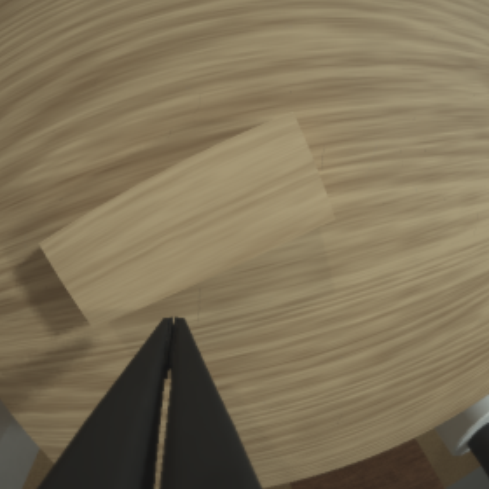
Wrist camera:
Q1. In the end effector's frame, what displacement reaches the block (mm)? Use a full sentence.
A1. Expressed in the hand's own frame, the displacement to the block is 8 millimeters to the right, 40 millimeters up and 11 millimeters forward.

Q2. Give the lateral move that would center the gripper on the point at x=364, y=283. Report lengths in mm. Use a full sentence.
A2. Measured sideways from the fingers, the position of the point at x=364, y=283 is 110 millimeters to the right.

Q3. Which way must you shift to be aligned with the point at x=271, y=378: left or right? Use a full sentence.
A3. The lateral correction needed for the point at x=271, y=378 is to the right.

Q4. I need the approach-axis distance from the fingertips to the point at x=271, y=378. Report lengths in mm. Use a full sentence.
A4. Along the tool axis, the point at x=271, y=378 sits beyond the tool tip by 39 millimeters.

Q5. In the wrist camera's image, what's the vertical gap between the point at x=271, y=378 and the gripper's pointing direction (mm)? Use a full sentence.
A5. In tool coordinates, the vertical delta from the gripper's pointing axis to the point at x=271, y=378 is 69 millimeters down.

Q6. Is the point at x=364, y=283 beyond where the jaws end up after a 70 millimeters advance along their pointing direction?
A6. No

